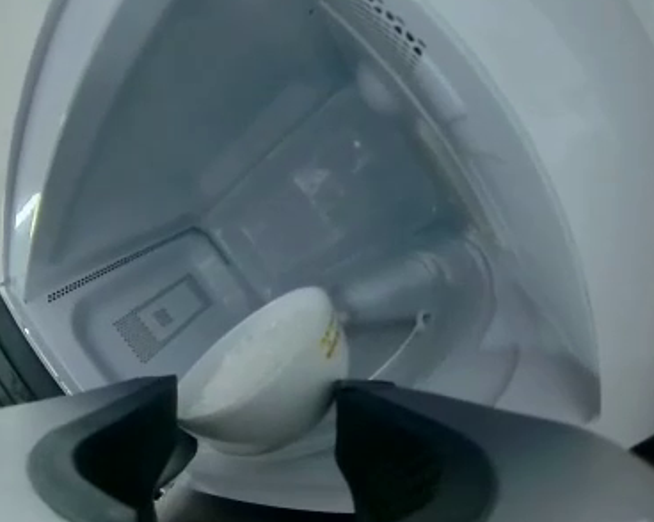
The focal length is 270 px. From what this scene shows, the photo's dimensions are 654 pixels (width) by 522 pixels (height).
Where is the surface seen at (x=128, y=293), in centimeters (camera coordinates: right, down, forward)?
(-20.6, 3.8, 23.2)

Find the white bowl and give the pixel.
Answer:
(269, 366)

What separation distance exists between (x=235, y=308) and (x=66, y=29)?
351mm

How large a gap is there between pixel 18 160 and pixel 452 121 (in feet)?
0.59

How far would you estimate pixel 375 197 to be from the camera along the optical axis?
303 mm

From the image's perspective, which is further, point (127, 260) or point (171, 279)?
point (171, 279)

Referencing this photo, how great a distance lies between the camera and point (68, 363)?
144mm

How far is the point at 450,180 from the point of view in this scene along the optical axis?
4.84 inches

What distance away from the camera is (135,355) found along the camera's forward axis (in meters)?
0.21

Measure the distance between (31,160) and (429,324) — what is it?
0.700 ft

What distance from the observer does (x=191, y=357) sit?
270 mm

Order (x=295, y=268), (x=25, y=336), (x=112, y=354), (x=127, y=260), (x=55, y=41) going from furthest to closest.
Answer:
(x=295, y=268), (x=127, y=260), (x=112, y=354), (x=25, y=336), (x=55, y=41)

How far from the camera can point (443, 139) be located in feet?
0.32

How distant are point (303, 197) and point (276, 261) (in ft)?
0.33

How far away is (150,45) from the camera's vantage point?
0.06 metres

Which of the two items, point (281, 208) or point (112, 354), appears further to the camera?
point (281, 208)

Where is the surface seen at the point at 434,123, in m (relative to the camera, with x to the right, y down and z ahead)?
(0.041, -0.049, 0.093)

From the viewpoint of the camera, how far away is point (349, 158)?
0.29 meters
